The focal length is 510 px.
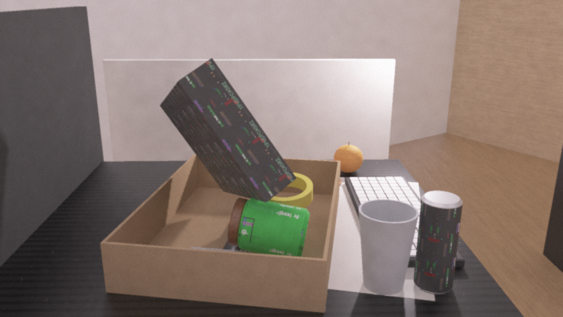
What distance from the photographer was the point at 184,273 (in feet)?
2.195

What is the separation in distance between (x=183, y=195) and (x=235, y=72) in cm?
46.6

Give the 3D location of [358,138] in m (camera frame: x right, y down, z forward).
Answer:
(0.211, -0.056, 1.394)

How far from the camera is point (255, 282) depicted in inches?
25.85

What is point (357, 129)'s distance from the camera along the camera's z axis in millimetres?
1387

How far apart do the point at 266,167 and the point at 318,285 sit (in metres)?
0.169

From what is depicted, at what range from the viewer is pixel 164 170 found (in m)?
1.175

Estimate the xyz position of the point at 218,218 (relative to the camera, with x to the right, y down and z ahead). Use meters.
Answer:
(-0.114, 0.109, 0.920)

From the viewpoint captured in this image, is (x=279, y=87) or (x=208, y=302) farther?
(x=279, y=87)

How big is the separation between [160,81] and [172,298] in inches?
30.46

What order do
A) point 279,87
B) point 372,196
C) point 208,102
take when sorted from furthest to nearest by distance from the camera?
point 279,87 → point 372,196 → point 208,102

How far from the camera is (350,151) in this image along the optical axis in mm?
1135

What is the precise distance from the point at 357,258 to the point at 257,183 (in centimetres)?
21.9

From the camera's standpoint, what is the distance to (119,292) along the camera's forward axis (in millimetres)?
695

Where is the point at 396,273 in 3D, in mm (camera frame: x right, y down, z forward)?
(153, 153, 680)

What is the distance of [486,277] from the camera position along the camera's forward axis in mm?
736

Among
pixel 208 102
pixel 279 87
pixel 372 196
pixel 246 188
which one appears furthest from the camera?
pixel 279 87

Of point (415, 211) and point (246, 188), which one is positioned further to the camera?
point (246, 188)

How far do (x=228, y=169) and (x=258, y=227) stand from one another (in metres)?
0.111

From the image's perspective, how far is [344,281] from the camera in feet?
2.380

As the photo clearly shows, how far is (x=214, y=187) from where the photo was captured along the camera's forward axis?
1.062 metres

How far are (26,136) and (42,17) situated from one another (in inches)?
8.86
